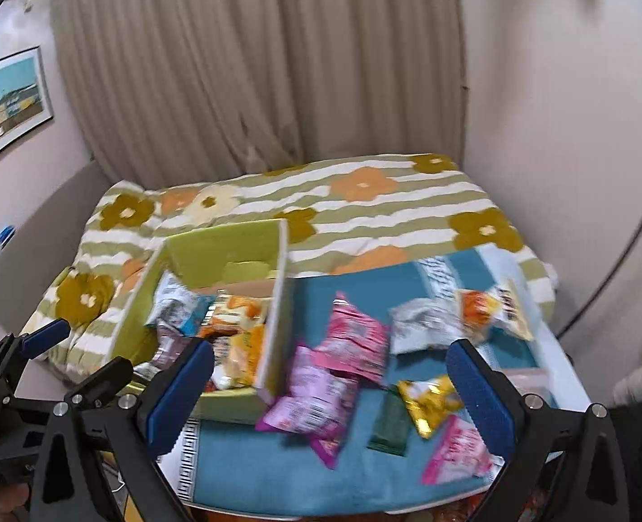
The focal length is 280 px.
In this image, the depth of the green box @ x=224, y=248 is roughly 53.7 cm.
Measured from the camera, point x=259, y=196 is 119.1 cm away.
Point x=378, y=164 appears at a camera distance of 125.1 cm.
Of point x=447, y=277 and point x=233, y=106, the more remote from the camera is point x=233, y=106.
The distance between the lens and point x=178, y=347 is 35.3 cm.
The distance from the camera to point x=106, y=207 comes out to 105.6 cm.
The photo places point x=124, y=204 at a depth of 111.5 cm.
